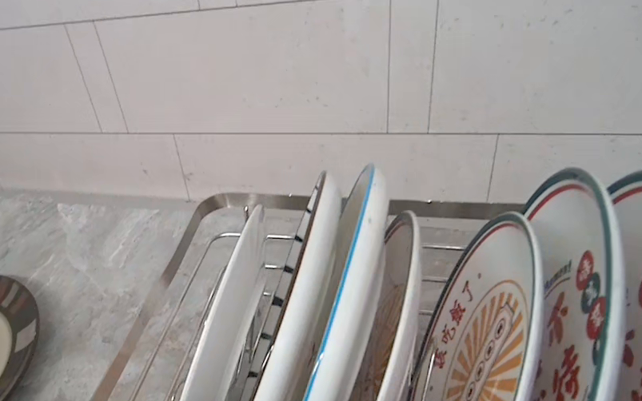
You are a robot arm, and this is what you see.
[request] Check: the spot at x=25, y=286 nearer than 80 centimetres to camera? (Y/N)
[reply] Y.
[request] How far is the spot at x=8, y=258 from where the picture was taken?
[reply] Somewhere near 57.9 centimetres.
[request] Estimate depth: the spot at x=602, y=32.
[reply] About 49.0 centimetres from the camera.
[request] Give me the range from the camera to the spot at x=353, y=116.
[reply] The camera is 56.8 centimetres from the spot at x=353, y=116.
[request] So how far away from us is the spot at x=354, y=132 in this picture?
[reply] Estimated at 57.7 centimetres.
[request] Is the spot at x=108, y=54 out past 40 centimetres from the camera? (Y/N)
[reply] Y.
